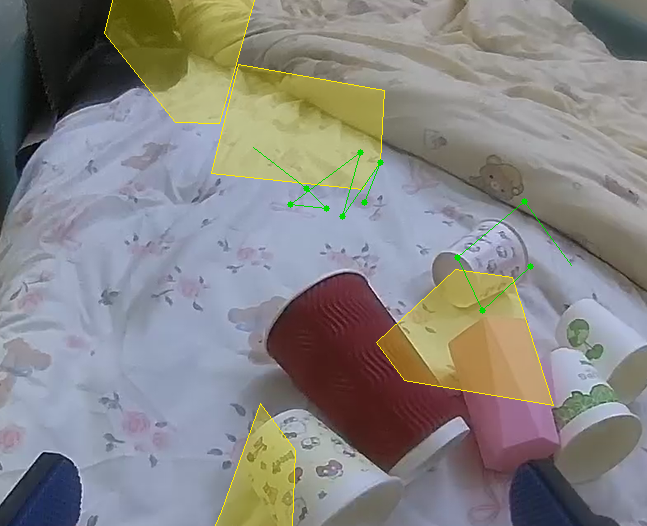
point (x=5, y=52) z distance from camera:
43 centimeters
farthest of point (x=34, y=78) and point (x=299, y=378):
point (x=34, y=78)
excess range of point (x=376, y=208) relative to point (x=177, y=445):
26 centimeters
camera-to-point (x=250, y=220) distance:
50 centimeters
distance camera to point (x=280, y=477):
24 centimeters
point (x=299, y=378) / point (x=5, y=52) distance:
46 centimeters
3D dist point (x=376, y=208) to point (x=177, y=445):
35 centimeters
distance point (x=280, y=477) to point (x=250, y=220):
30 centimeters
